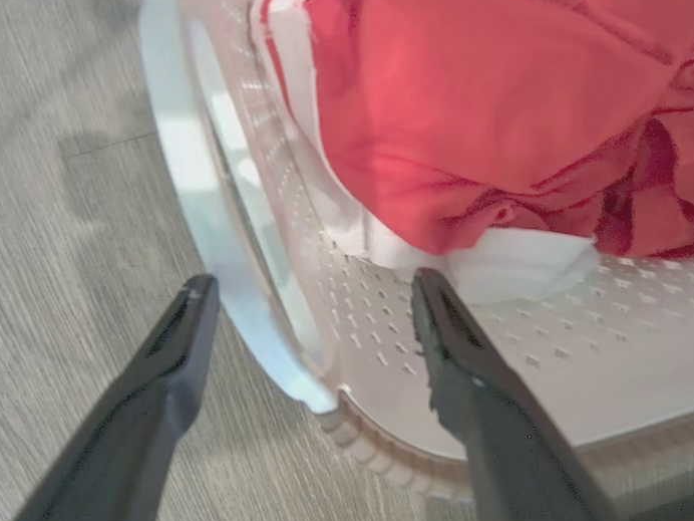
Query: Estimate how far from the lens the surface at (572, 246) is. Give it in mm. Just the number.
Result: 218
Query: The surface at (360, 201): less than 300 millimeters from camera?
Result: Yes
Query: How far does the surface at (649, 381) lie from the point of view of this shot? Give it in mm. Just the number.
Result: 174
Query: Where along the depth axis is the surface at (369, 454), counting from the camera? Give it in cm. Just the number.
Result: 15
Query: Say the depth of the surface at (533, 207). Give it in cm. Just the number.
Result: 22
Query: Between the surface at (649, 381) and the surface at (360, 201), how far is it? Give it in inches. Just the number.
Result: 5
